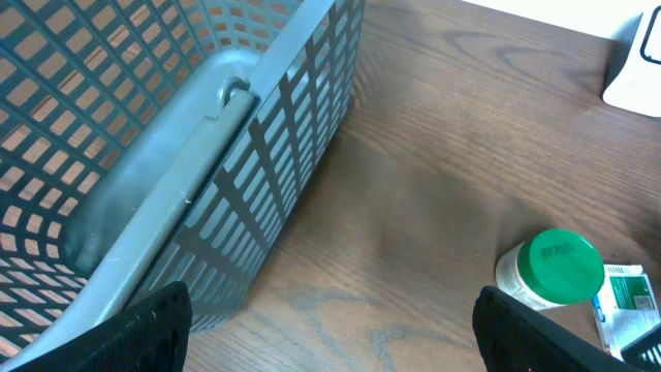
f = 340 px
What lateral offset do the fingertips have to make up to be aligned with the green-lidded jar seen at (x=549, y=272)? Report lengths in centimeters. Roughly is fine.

19 centimeters right

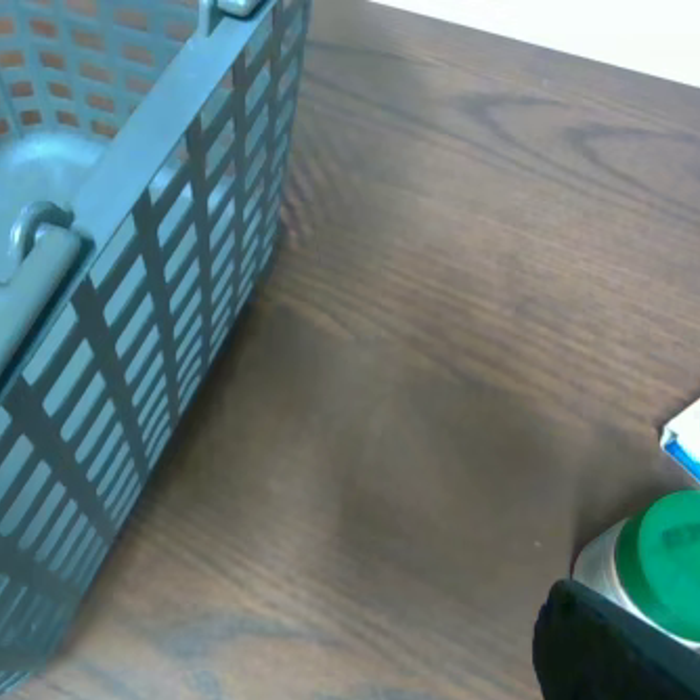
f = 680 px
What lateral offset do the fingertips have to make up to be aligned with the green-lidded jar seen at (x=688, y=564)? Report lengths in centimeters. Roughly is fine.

20 centimeters right

